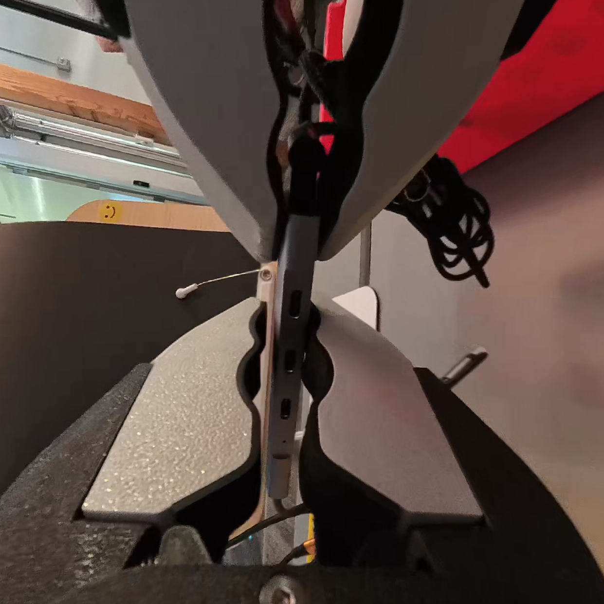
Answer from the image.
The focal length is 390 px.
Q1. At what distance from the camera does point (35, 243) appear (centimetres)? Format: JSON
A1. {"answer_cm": 41.5}

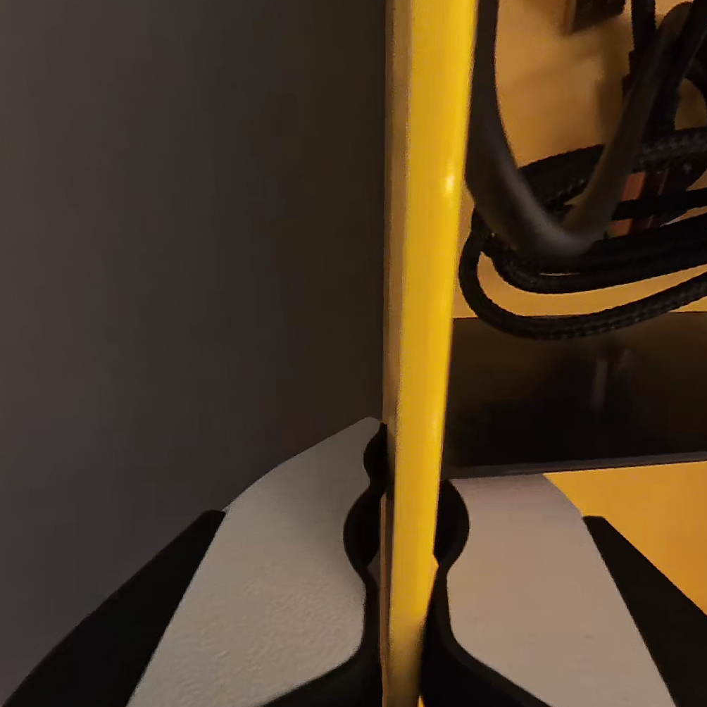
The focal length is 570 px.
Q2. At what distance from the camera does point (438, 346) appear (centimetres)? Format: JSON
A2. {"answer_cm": 6.7}

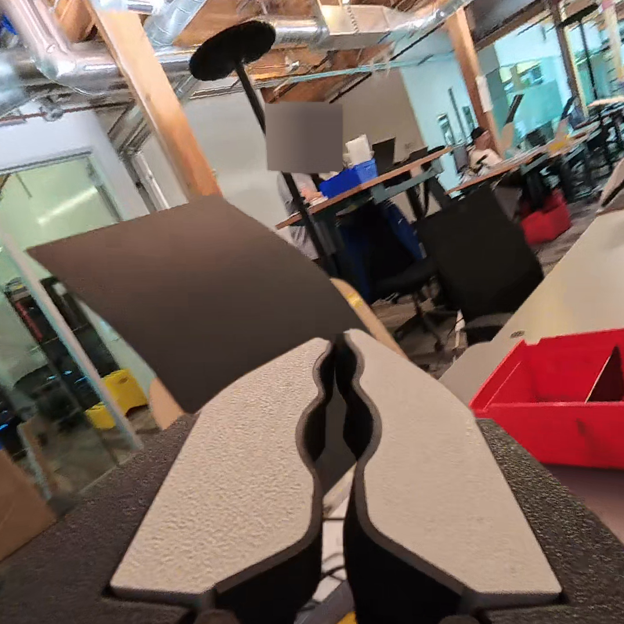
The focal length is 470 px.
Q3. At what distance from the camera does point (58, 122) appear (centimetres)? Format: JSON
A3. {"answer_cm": 411.5}

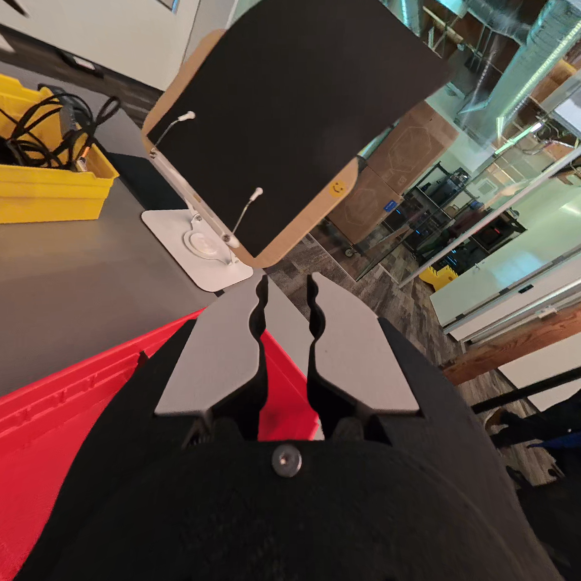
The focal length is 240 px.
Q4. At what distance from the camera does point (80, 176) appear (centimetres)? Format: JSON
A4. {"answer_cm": 34.2}

